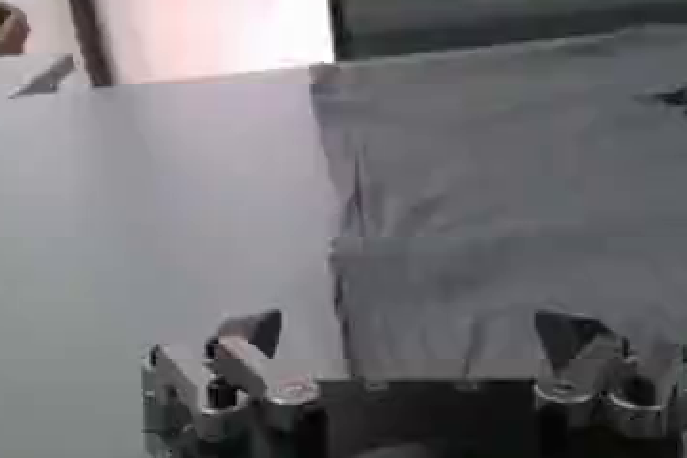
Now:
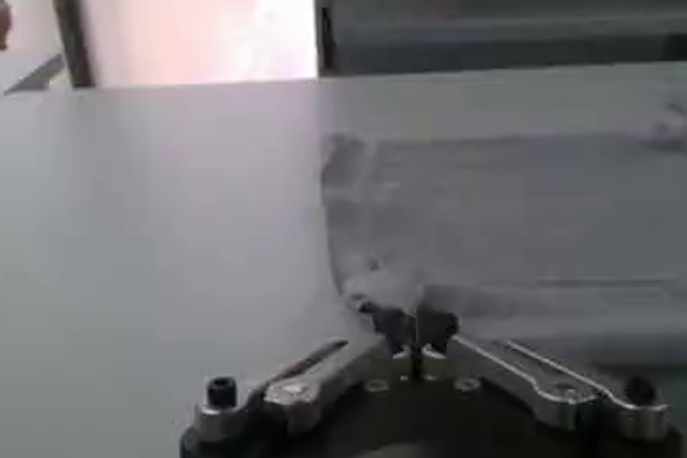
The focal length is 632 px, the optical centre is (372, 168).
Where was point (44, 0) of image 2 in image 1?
[61, 6]
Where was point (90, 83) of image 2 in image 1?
[108, 81]
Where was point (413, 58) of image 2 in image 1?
[430, 40]
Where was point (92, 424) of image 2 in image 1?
[79, 433]
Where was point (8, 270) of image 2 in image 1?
[4, 274]
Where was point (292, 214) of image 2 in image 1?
[296, 203]
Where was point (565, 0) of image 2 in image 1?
out of view
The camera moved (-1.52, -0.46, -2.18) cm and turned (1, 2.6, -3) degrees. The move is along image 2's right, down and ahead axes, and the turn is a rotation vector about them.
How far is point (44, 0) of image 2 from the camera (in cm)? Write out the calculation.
In image 1: (61, 6)
Lens distortion: small
Corrected for the turn = (61, 6) rotated by (-1, -2.6, 3) degrees = (35, -3)
Parallax in x = 35 − 44 = -9 px, too small to triangulate
Estimated depth ≈ 170.5 cm
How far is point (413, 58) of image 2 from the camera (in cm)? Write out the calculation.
In image 1: (430, 40)
Lens distortion: small
Corrected for the turn = (430, 40) rotated by (-1, -2.6, 3) degrees = (407, 54)
Parallax in x = 407 − 413 = -6 px, too small to triangulate
Estimated depth ≈ 156.6 cm
